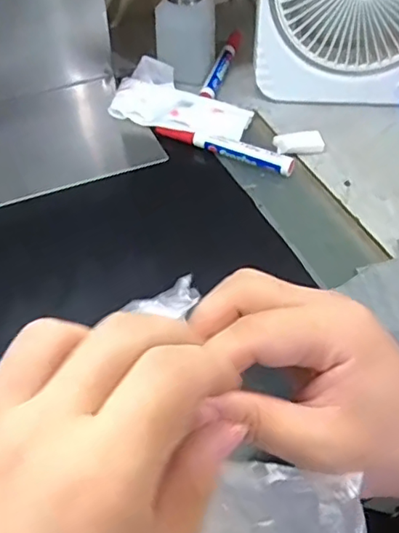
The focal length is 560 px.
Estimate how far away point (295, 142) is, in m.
0.533
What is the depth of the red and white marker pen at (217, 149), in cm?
53.0
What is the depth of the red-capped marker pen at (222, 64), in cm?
63.3
